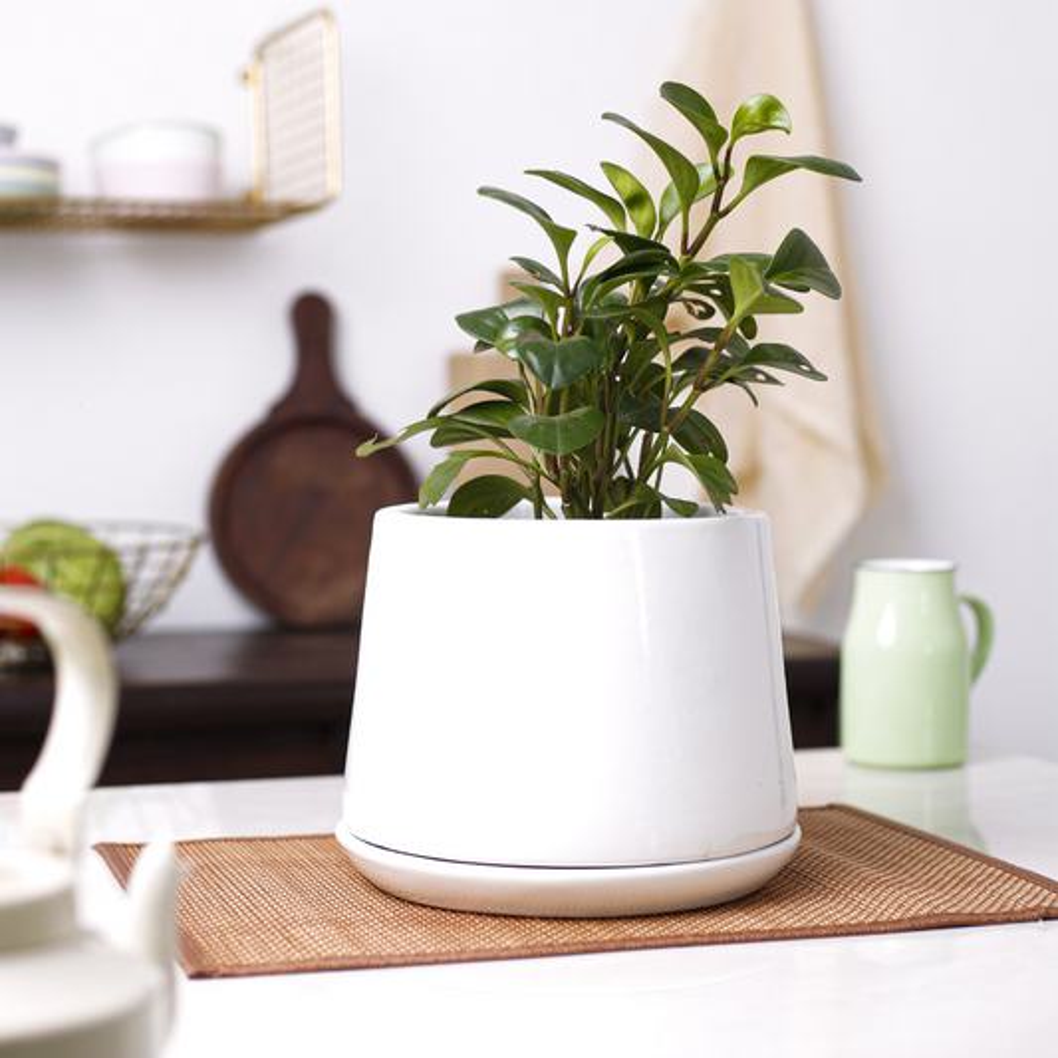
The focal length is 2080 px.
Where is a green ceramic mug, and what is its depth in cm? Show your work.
Pixel: (910, 665)
Edge pixels: (904, 767), (916, 558)
Size in pixels = √((916 - 904)² + (767 - 558)²) = 209 px
Physical size ≈ 13.2 cm
Distance from the camera = focal length · physical size / size in pixels = 2080 · 13.2 / 209 = 131.4 cm
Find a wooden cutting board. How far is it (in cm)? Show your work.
Pixel: (306, 493)
Edge pixels: (290, 624), (322, 298)
Size in pixels = √((322 - 290)² + (624 - 298)²) = 328 px
Physical size ≈ 33.4 cm
Distance from the camera = focal length · physical size / size in pixels = 2080 · 33.4 / 328 = 211.8 cm
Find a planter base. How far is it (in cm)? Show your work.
Pixel: (566, 884)
Edge pixels: (352, 860), (769, 880)
Size in pixels = √((769 - 352)² + (880 - 860)²) = 417 px
Physical size ≈ 19.2 cm
Distance from the camera = focal length · physical size / size in pixels = 2080 · 19.2 / 417 = 95.8 cm
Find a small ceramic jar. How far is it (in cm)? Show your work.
Pixel: (159, 161)
Edge pixels: (94, 161), (219, 161)
Size in pixels = 219 - 94 = 125 px
Physical size ≈ 11.6 cm
Distance from the camera = focal length · physical size / size in pixels = 2080 · 11.6 / 125 = 193.0 cm
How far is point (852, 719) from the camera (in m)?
1.338
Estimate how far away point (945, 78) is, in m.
2.369
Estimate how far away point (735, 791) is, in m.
0.961
